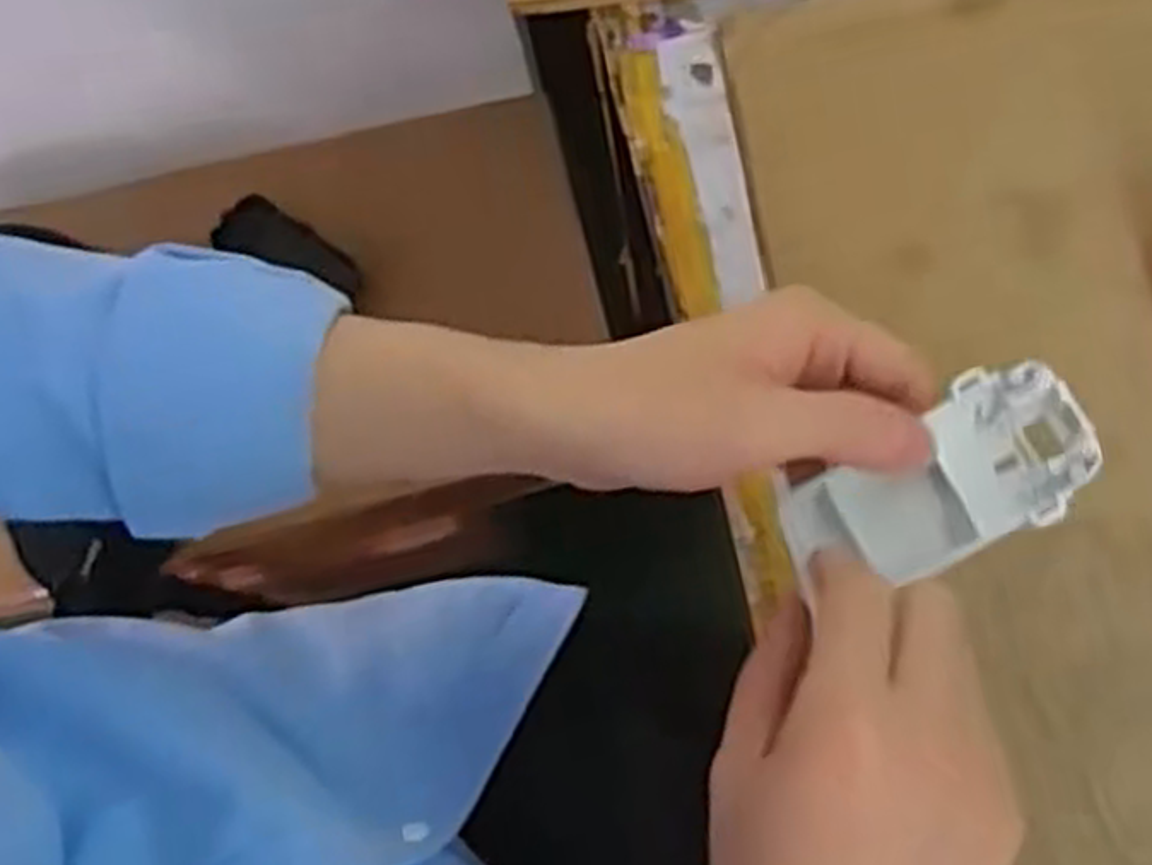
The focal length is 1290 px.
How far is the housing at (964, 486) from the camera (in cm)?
39.0
